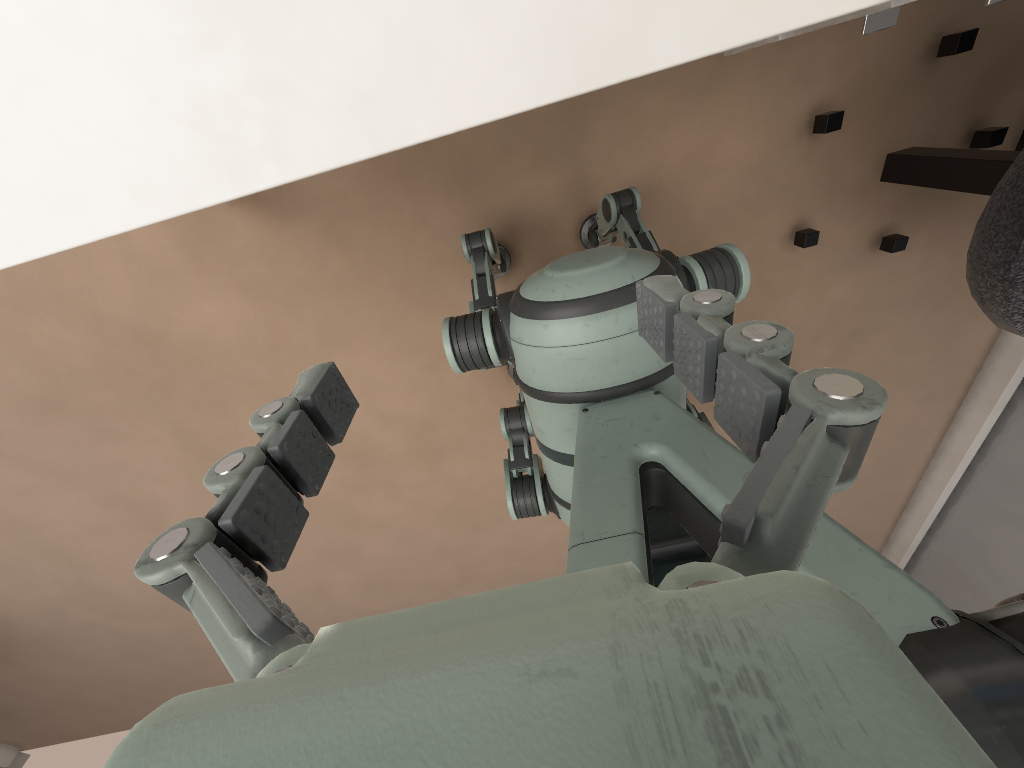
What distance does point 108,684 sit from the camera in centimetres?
214.7

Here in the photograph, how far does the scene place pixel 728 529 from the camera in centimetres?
6.1

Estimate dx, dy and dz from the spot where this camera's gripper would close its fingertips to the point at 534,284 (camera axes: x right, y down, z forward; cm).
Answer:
(3.9, -11.8, 36.1)

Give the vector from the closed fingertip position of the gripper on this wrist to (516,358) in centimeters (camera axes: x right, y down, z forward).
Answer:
(1.6, -2.2, 40.1)

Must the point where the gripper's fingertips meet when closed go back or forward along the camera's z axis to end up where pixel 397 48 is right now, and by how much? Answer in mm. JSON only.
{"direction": "forward", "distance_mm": 62}

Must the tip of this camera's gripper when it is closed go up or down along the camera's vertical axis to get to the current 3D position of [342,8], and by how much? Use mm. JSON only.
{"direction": "up", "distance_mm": 182}

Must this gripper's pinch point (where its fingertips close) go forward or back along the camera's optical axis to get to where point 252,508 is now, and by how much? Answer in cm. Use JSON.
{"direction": "back", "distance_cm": 5.5}

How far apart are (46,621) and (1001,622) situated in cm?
304.4

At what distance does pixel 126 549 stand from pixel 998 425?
3.380m

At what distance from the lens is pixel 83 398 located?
1.140 meters

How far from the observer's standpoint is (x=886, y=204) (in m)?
1.010

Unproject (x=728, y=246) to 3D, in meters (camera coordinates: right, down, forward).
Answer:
(0.310, -0.197, 0.547)

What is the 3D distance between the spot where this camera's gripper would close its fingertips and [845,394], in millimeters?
107

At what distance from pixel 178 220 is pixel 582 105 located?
38.21 inches

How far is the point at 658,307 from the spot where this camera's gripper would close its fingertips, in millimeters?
63

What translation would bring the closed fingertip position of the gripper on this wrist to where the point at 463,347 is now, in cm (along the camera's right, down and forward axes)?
(-6.2, -3.9, 41.3)

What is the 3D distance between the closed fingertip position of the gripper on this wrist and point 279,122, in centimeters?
20.3

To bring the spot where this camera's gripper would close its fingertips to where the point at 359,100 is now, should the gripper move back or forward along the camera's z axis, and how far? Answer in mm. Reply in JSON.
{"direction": "forward", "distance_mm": 73}

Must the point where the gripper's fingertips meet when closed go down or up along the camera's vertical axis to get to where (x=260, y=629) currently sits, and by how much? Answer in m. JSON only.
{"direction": "down", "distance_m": 0.056}

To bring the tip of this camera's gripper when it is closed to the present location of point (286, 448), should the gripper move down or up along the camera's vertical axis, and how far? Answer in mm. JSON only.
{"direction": "down", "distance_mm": 33}
